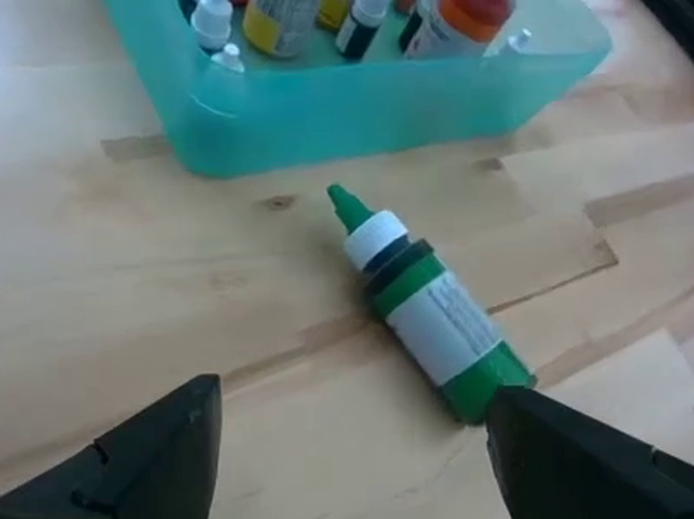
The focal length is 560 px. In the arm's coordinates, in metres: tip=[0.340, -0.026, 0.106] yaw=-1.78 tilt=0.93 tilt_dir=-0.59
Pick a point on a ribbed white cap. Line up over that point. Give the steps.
Ribbed white cap: at (382, 228)
Going straight down, the gripper lands at: (210, 485)
Offset right in the picture ≈ 0.056 m
Offset up in the picture ≈ 0.103 m
Picture right, in the arm's axes = (cos(yaw), sin(yaw)) = (cos(-1.78), sin(-1.78)) = (-0.208, -0.978)
Picture up, in the arm's axes = (-sin(yaw), cos(yaw)) = (0.978, -0.208)
Move = offset right · picture right + offset up · picture up = 0.056 · (-0.208, -0.978) + 0.103 · (0.978, -0.208) = (0.089, -0.076) m
Goal = tip + move = (0.340, -0.026) + (0.089, -0.076) = (0.429, -0.102) m
Distance to move = √(0.089² + (-0.076)²) = 0.117 m
Lined up before moving (within 0.02 m)? 0.117 ≥ 0.02, so no
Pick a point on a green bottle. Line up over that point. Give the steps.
Green bottle: at (448, 331)
Going straight down, the gripper lands at: (210, 485)
Offset right in the picture ≈ 0.081 m
Offset up in the picture ≈ 0.059 m
Picture right, in the arm's axes = (cos(yaw), sin(yaw)) = (cos(-1.78), sin(-1.78)) = (-0.208, -0.978)
Picture up, in the arm's axes = (-sin(yaw), cos(yaw)) = (0.978, -0.208)
Move = offset right · picture right + offset up · picture up = 0.081 · (-0.208, -0.978) + 0.059 · (0.978, -0.208) = (0.041, -0.091) m
Goal = tip + move = (0.340, -0.026) + (0.041, -0.091) = (0.381, -0.117) m
Distance to move = √(0.041² + (-0.091)²) = 0.100 m
Lined up before moving (within 0.02 m)? 0.100 ≥ 0.02, so no
